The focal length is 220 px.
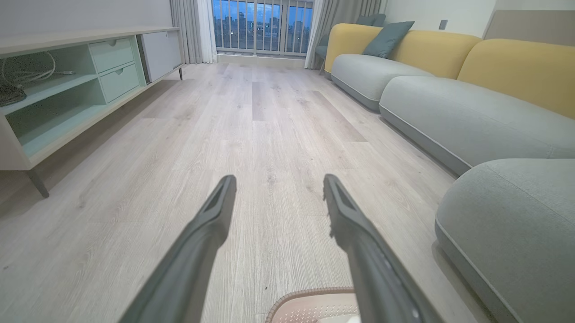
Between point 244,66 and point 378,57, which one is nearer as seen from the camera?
point 378,57

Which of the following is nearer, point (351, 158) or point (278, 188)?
point (278, 188)

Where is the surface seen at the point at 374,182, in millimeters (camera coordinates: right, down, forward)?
(422, 132, 1039)

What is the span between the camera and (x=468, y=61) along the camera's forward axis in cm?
161.8

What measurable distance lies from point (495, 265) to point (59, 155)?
1.71 meters

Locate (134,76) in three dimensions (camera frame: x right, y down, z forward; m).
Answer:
(-0.949, -0.493, 1.358)

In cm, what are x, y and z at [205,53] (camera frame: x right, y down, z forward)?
(-117.7, -151.3, 322.5)

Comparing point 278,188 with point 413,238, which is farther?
point 278,188

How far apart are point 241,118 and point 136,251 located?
111.2 cm

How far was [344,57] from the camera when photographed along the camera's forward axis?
250.5cm

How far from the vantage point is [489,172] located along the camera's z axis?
54.9 centimetres

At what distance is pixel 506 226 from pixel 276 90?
2110 mm

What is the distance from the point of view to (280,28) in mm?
3589

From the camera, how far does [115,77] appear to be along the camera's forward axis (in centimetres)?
116.2

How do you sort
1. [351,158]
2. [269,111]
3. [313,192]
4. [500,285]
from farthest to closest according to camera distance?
1. [269,111]
2. [351,158]
3. [313,192]
4. [500,285]

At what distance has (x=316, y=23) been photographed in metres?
3.35

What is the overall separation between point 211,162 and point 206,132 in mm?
359

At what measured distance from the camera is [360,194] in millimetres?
955

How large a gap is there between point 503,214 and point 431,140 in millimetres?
849

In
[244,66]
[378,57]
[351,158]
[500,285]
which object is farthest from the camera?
[244,66]

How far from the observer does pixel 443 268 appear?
0.67 meters

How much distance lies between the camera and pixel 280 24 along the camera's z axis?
3.55 meters

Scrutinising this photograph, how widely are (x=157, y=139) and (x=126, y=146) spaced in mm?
149
